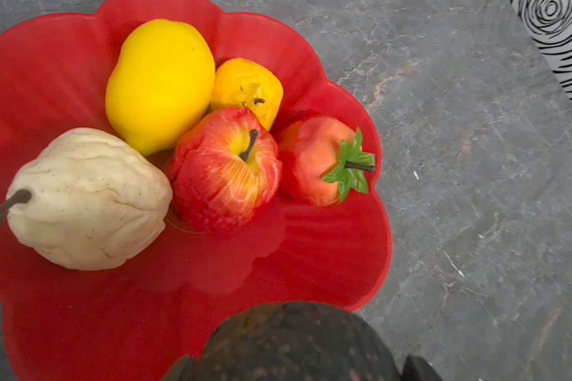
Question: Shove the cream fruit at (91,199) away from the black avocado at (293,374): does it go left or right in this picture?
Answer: left

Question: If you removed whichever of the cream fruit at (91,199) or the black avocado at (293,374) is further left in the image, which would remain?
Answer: the black avocado

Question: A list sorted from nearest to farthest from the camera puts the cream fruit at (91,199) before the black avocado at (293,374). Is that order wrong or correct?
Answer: wrong

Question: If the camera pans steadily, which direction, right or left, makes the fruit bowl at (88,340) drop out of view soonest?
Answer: right

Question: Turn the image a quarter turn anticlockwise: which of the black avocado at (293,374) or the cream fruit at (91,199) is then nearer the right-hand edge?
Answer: the black avocado

